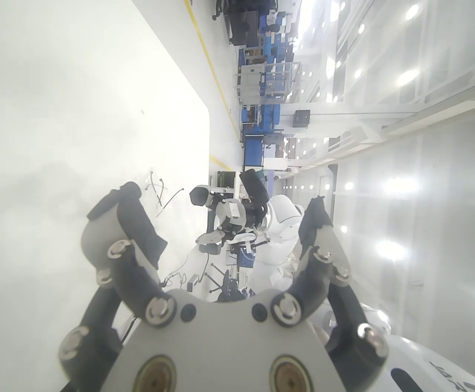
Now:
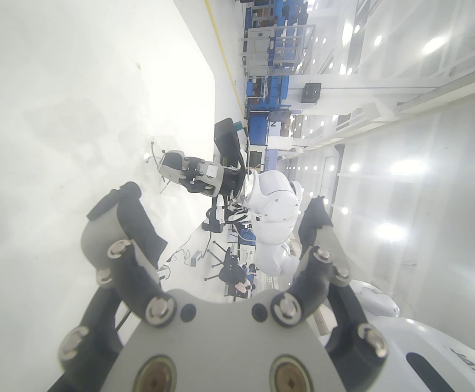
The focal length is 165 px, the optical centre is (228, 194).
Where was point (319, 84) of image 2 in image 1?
[308, 110]
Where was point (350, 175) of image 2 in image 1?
[345, 193]
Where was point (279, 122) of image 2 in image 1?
[273, 145]
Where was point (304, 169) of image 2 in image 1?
[301, 188]
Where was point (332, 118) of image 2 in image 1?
[323, 140]
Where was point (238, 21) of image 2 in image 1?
[232, 59]
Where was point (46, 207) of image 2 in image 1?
[58, 232]
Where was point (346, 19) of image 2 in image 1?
[328, 56]
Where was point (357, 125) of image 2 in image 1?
[348, 146]
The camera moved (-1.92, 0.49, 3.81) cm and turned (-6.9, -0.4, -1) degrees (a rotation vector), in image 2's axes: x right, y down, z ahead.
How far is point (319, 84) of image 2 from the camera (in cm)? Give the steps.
In image 1: (308, 110)
Lens distortion: small
Without the rotation = (308, 110) rotated by (6.9, 0.4, 1) degrees = (317, 84)
Parallax in x = 317 - 319 = -2 px, too small to triangulate
Depth: about 465.7 cm
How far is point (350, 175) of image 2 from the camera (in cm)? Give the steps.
In image 1: (345, 193)
Lens distortion: small
Without the rotation = (345, 193) rotated by (6.9, 0.4, 1) degrees = (348, 175)
Parallax in x = 348 - 350 = -2 px, too small to triangulate
Depth: about 516.6 cm
